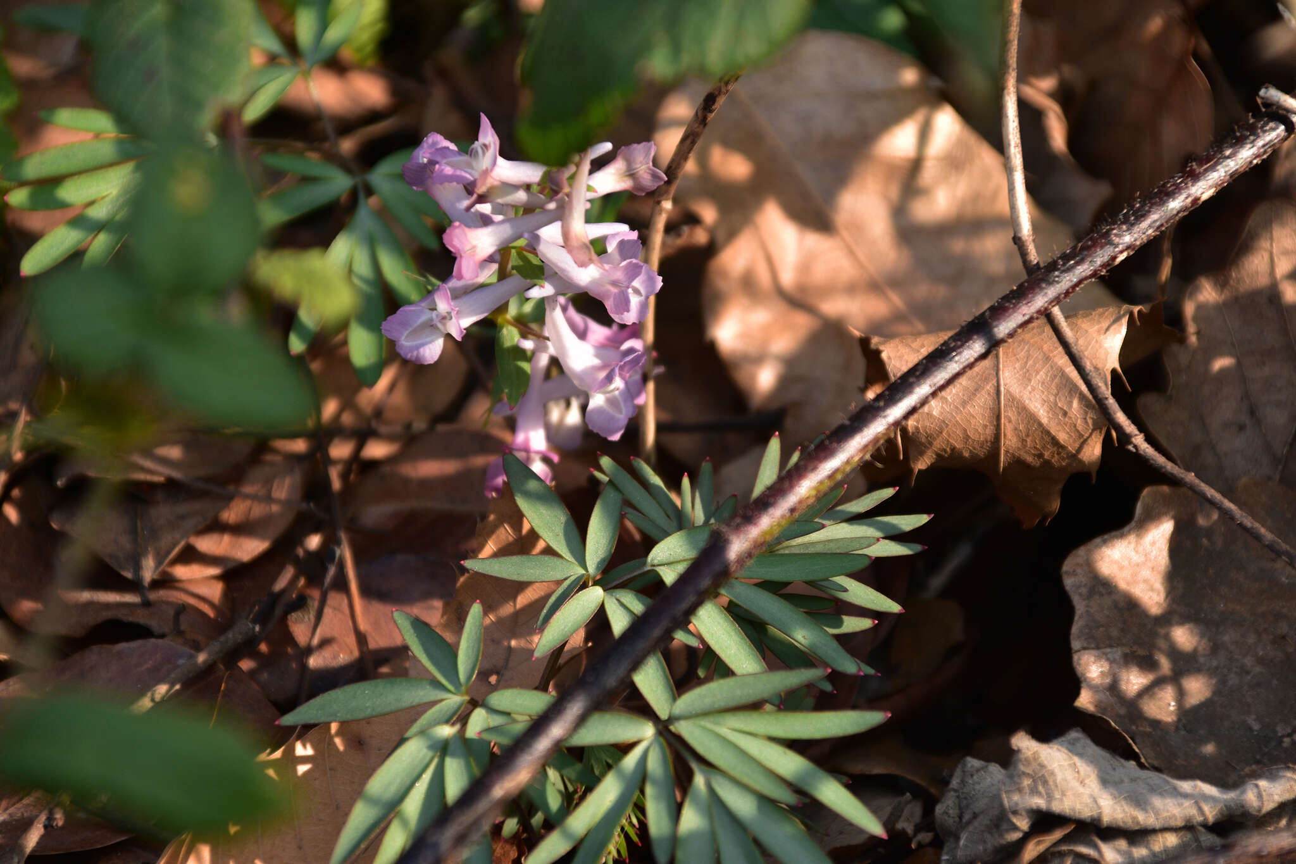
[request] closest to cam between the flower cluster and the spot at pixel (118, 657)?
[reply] the flower cluster
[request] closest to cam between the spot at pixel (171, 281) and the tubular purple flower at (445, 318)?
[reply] the spot at pixel (171, 281)
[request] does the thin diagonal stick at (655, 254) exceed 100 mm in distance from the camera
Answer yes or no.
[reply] Yes.
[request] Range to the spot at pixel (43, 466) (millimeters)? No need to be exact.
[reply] The depth is 207 mm.
